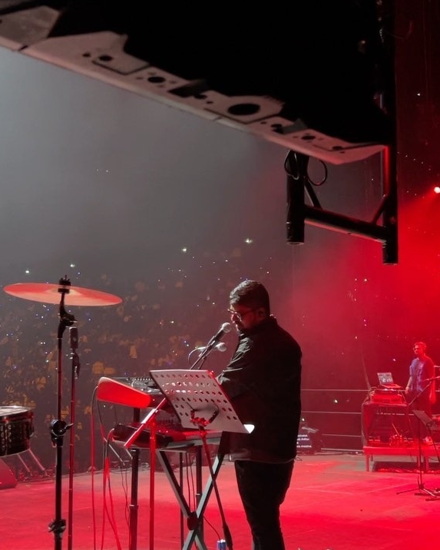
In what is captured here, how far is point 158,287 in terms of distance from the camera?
1424 cm

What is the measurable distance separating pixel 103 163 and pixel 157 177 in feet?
4.90

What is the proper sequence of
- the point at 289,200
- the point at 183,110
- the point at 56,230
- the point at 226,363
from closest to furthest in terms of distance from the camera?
the point at 183,110 < the point at 289,200 < the point at 226,363 < the point at 56,230

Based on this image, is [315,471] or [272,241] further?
[272,241]

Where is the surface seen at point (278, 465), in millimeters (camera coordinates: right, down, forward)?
(322, 1053, 3783)

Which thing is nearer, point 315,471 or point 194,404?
point 194,404

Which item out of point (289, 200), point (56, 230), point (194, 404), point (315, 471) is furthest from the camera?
point (56, 230)

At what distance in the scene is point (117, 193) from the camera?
643 inches

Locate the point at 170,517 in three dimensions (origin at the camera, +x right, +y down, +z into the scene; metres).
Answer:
(-0.51, 2.49, 7.05)

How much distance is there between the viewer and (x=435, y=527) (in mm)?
6430

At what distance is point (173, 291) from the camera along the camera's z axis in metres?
14.1

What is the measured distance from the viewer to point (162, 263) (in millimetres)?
14813

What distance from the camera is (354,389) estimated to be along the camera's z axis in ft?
44.4

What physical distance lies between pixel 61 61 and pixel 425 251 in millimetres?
12877

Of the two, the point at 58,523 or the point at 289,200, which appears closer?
the point at 289,200

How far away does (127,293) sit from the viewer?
46.1 feet

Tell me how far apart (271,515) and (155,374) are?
1.02 m

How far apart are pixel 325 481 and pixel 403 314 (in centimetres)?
519

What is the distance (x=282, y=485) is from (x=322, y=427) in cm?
1020

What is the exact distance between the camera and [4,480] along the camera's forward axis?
892cm

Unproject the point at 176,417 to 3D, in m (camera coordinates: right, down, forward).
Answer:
(-0.24, 0.81, 3.90)

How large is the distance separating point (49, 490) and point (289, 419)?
608cm

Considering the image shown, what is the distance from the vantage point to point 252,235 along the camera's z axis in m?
14.4
